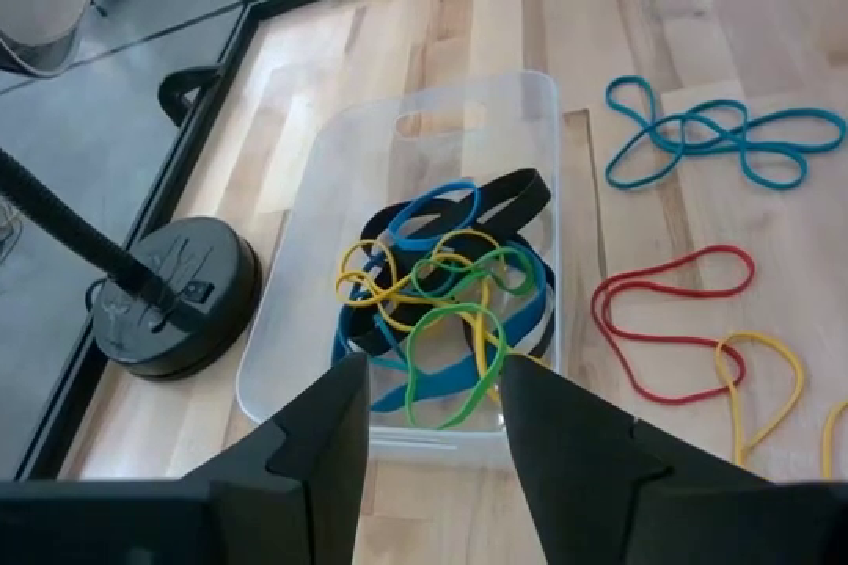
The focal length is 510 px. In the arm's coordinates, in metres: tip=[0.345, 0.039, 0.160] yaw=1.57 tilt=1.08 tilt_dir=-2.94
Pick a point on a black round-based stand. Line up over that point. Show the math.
Black round-based stand: at (164, 339)
Where the gripper would land: (537, 542)
Error right in the picture ≈ -0.214 m
Error up in the picture ≈ 0.132 m
Picture right, in the arm's axes = (cos(yaw), sin(yaw)) = (cos(1.57), sin(1.57)) = (0.001, 1.000)
Picture up, in the arm's axes = (-sin(yaw), cos(yaw)) = (-1.000, 0.001)
Move = error right * picture right + error up * picture up = -0.214 * (0.001, 1.000) + 0.132 * (-1.000, 0.001) = (-0.132, -0.214) m
Target = tip + move = (0.345, 0.039) + (-0.132, -0.214) = (0.213, -0.175) m
Distance to move = sqrt((-0.132)^2 + (-0.214)^2) = 0.251 m
Lined up before the move (within 0.02 m)? 0.251 >= 0.02, so no
